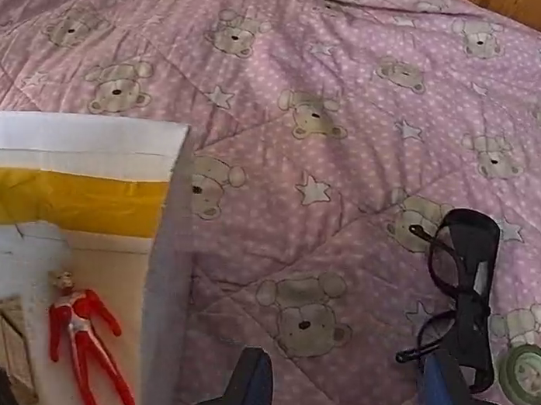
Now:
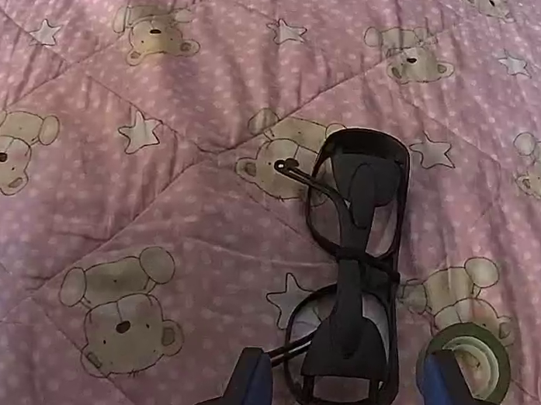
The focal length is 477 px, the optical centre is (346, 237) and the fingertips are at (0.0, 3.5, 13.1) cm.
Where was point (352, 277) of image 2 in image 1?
[468, 305]
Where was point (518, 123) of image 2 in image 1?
out of view
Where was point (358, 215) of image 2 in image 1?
[470, 265]
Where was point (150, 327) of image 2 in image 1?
[325, 327]
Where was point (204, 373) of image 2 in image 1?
[367, 360]
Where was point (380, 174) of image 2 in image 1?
[482, 240]
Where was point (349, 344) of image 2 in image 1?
[466, 346]
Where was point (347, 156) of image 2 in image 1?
[460, 226]
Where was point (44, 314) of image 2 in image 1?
[243, 310]
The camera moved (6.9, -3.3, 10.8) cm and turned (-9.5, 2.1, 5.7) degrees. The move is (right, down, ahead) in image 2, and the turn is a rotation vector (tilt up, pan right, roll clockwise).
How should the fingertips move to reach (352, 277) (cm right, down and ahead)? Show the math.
Match in image 1: (468, 305)
Lens distortion: small
Without the rotation = (468, 305) rotated by (9.5, -2.1, -5.7) degrees = (451, 214)
Parallax in x = 451 - 352 = 99 px
Pixels from centre = 451 - 346 = 105 px
Depth = (focal length * move right - pixels from centre * move ahead) / parallax = (477 * 6.9 - 105 * 10.8) / 99 = (3291.3 - 1134) / 99 = 2157.3 / 99 = 21.8 cm
Right of the camera = (x - centre x) * depth / focal length = (352 - 346) * 21.8 / 477 = 0.3 cm
Down from the camera = (y - centre y) * depth / focal length = (277 - 237) * 21.8 / 477 = 1.8 cm
Offset = (right, down, depth) - fingertips = (0.3, 1.8, 21.8) - (0.0, 3.5, 13.1) = (0.3, -1.7, 8.7) cm
Between the fingers? no
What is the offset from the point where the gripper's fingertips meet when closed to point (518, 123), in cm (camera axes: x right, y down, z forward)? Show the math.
Match in image 1: out of view, so can't triangulate
Depth ≈ 31.3 cm
Right of the camera ≈ 12.1 cm
Down from the camera ≈ -8.0 cm
Offset = (right, down, depth) - fingertips = (12.1, -8.0, 31.3) - (0.0, 3.5, 13.1) = (12.1, -11.5, 18.2) cm
Between the fingers? no
